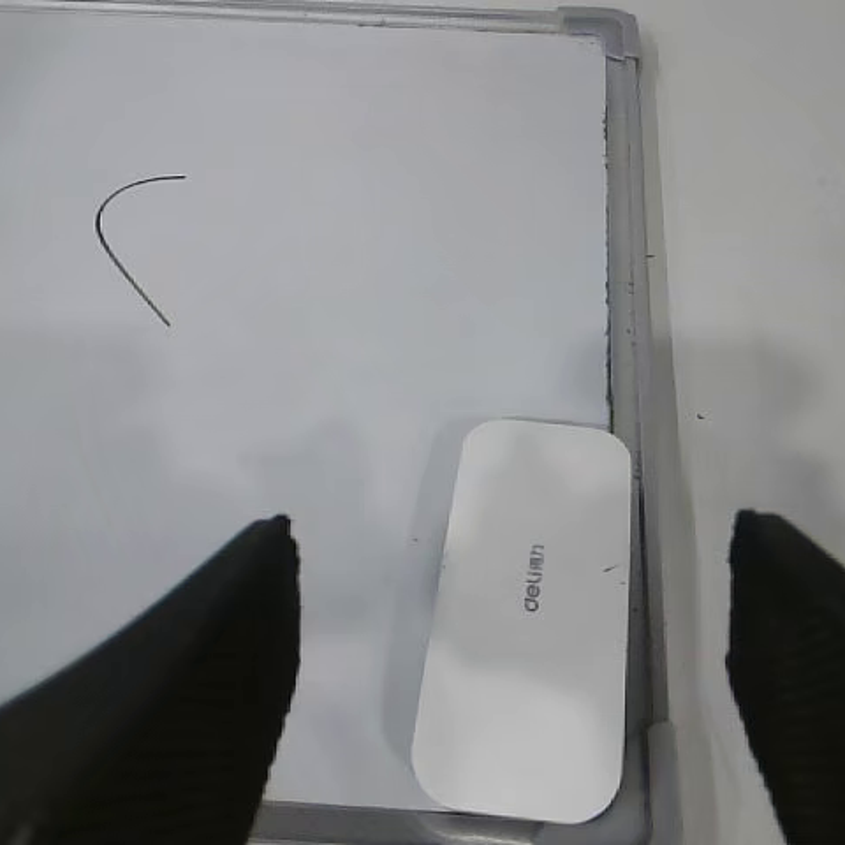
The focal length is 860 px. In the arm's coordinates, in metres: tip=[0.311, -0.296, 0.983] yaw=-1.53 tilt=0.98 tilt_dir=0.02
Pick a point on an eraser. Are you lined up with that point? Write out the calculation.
Eraser: pixel (525, 617)
Where the gripper would land, going straight down: (484, 762)
Error right in the picture ≈ 0.014 m
Error up in the picture ≈ 0.043 m
Picture right, in the arm's axes = (cos(yaw), sin(yaw)) = (cos(-1.53), sin(-1.53)) = (0.041, -0.999)
Picture up, in the arm's axes = (-sin(yaw), cos(yaw)) = (0.999, 0.041)
Move = error right × picture right + error up × picture up = 0.014 × (0.041, -0.999) + 0.043 × (0.999, 0.041) = (0.044, -0.012) m
Goal = tip + move = (0.311, -0.296) + (0.044, -0.012) = (0.355, -0.308) m
Length of the move = √(0.044² + (-0.012)²) = 0.046 m
Lined up (within 0.02 m)? 0.046 ≥ 0.02, so no
